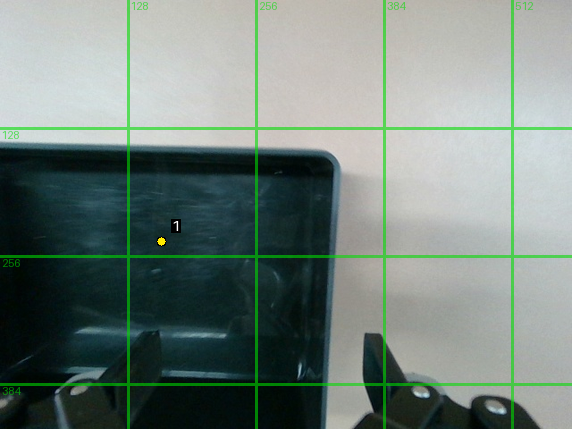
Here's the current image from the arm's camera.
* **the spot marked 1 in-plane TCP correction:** left 4.2 inches and up 0.7 inches
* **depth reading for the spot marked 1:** 12.6 inches
